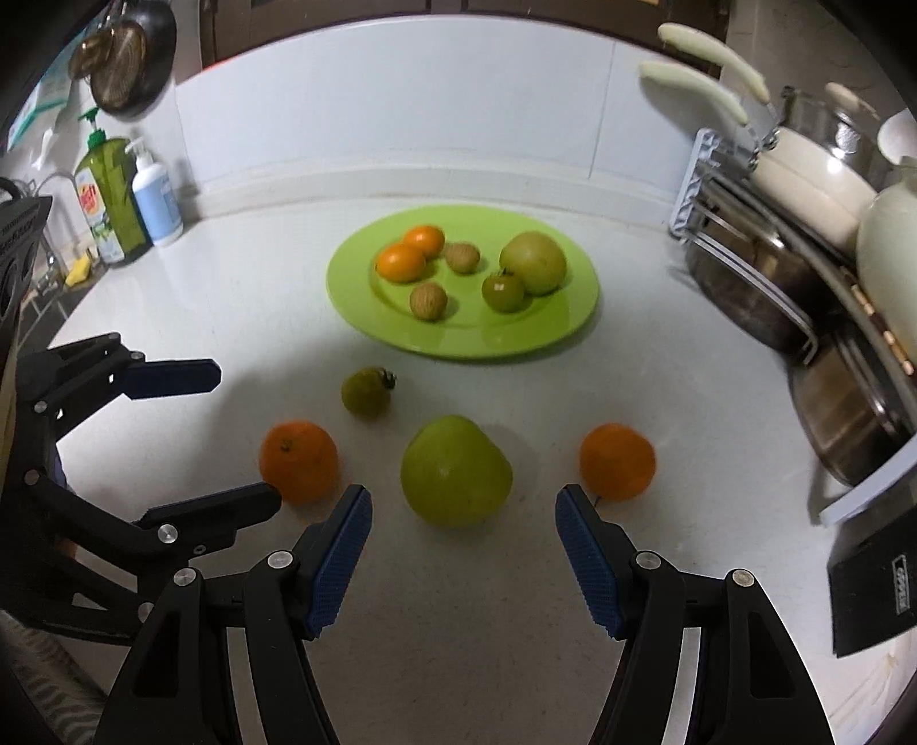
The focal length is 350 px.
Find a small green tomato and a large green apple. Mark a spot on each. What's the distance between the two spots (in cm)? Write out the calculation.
Small green tomato: pixel (367, 391), depth ≈ 18.4 cm
Large green apple: pixel (456, 471), depth ≈ 13.6 cm
Difference in the image plane ≈ 5.8 cm
Depth difference = 18.4 − 13.6 = 4.8 cm
Total distance = √(difference in the image plane² + depth difference²) = √(5.8² + 4.8²) = 7.5 cm
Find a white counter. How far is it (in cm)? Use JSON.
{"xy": [171, 321], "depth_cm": 25.2}
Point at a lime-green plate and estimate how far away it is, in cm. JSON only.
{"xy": [549, 337], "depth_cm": 22.1}
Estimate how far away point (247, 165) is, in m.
0.359
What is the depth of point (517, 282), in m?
0.239
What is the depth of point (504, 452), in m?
0.190
